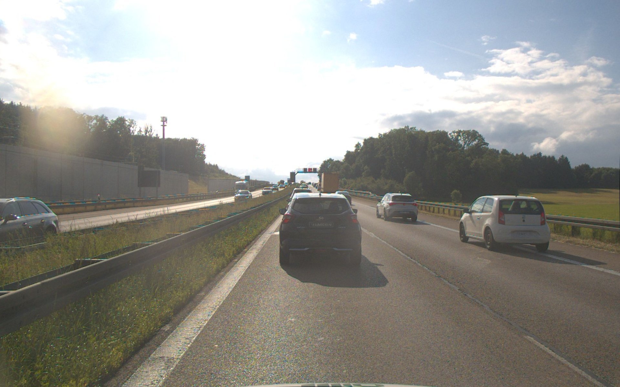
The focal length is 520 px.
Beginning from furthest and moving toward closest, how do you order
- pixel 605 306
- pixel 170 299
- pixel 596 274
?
pixel 596 274 > pixel 605 306 > pixel 170 299

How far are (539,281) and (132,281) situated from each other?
6.79 m

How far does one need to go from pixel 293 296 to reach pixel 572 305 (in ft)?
12.7

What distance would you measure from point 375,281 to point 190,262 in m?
3.14

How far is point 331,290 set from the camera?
8175 mm

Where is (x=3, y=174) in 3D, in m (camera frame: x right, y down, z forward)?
(-25.83, -1.26, 43.28)

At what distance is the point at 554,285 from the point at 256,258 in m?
6.24

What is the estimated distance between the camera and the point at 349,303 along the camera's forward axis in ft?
23.3

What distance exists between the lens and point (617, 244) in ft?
50.0

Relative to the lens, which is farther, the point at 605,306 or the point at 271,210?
the point at 271,210

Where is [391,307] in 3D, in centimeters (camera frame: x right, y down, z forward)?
(102, 149, 696)

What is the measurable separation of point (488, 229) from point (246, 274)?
7.86m

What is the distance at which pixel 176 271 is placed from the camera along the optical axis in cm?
788

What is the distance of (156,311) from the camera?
5859 millimetres

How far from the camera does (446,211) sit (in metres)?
35.3

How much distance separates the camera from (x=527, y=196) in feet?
46.7

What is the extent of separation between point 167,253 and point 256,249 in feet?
17.8

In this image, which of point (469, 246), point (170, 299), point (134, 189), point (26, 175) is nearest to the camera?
point (170, 299)

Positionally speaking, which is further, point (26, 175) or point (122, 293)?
point (26, 175)

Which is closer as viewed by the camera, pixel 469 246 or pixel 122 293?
pixel 122 293

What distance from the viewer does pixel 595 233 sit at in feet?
56.2

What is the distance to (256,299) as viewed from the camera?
741 cm

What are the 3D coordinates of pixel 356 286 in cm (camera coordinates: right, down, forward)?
(66, 148, 841)
